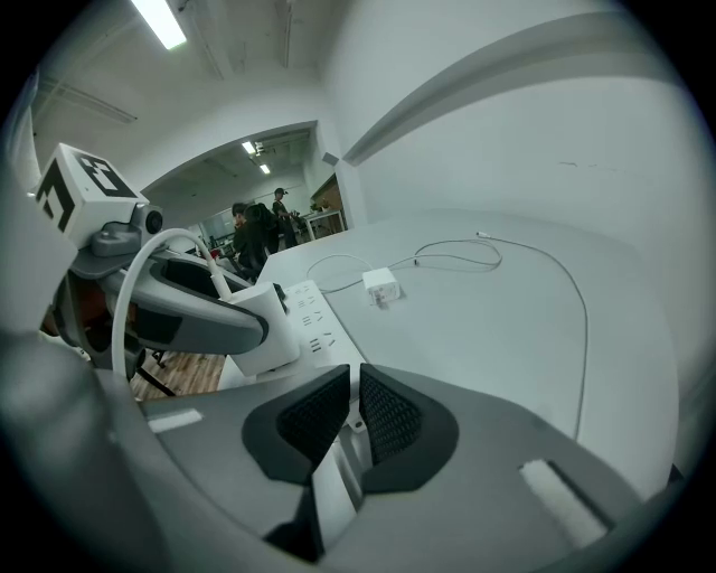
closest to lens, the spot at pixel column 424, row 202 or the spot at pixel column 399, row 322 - The spot at pixel column 399, row 322
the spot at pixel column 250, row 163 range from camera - 407.5 cm
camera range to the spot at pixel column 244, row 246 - 161.2 cm
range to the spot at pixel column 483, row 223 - 49.7 cm
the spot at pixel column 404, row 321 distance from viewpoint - 19.4 cm
